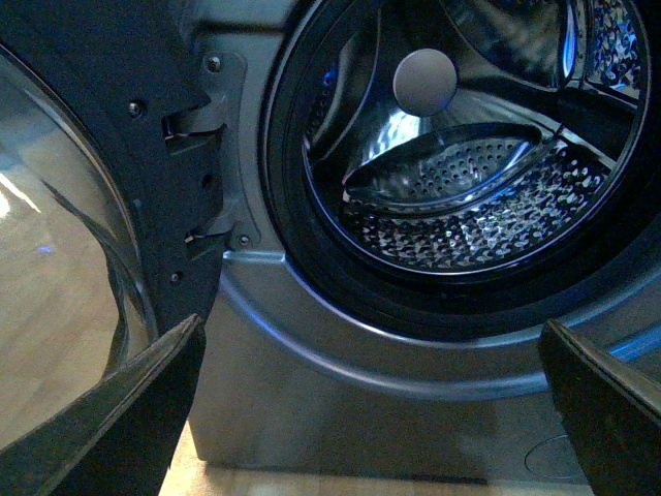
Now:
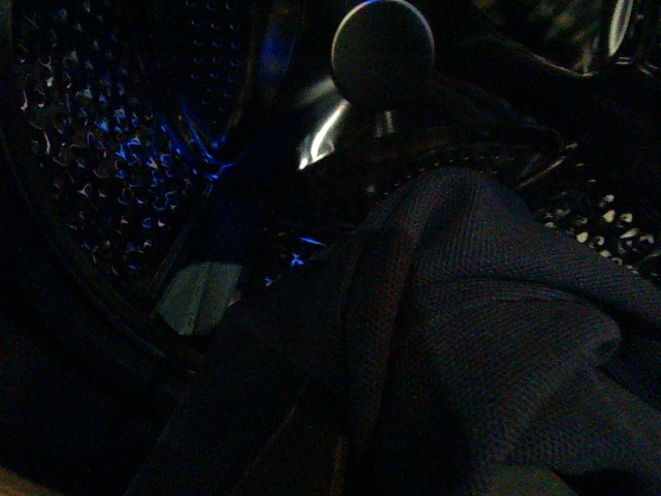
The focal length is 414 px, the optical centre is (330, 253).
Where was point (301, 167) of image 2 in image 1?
[366, 159]
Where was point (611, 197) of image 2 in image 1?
[575, 162]
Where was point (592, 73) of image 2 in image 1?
[556, 88]
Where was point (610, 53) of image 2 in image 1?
[565, 75]
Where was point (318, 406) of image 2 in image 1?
on the gripper
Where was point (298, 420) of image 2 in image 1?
on the gripper
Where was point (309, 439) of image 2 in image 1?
on the gripper
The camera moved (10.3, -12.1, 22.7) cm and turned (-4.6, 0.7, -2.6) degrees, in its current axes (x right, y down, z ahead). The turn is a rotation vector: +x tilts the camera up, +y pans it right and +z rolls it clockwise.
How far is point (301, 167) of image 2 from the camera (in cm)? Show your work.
Match in image 1: (366, 159)
Lens distortion: small
Without the rotation = (366, 159) rotated by (4.6, -0.7, 2.6) degrees = (367, 125)
Disparity in x = 367 − 301 = 66 px
Pixels from centre = 367 − 330 = 37 px
Depth = (focal length × move right − pixels from centre × move ahead) ÷ disparity = (414 × 10.3 − 37 × 22.7) ÷ 66 = (4264.2 − 839.9) ÷ 66 = 3424.3 ÷ 66 = 51.9 cm
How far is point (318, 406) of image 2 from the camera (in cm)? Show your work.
Match in image 1: it moves with the camera, so can't triangulate
Depth by eye ≈ 6.5 cm
